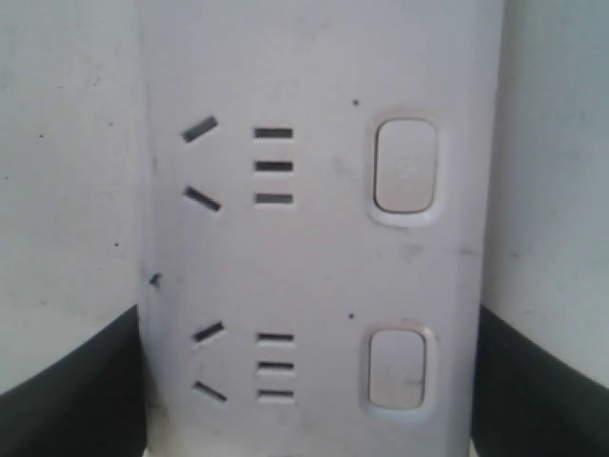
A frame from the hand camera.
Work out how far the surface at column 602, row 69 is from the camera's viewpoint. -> 10.8 cm
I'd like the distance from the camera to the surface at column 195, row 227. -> 8.6 cm
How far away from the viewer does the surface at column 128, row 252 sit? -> 12.7 cm
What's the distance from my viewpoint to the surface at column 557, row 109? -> 11.0 cm
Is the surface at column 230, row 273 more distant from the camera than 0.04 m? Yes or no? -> yes
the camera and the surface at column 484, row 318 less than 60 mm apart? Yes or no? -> no
